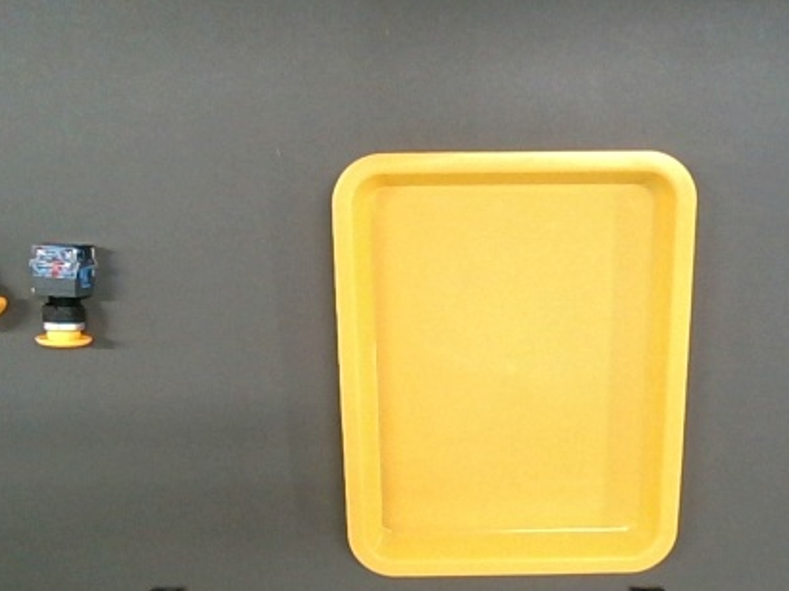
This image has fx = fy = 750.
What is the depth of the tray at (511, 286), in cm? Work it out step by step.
Actual span ≈ 33.2 cm
Edge pixels: (514, 154), (514, 572)
Span in pixels = 572 − 154 = 418 px
Depth = focal length × actual span ÷ span in pixels = 750 × 33.2 ÷ 418 = 59.6 cm
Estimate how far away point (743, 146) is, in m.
0.56
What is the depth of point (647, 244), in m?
0.57
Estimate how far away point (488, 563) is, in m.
0.61
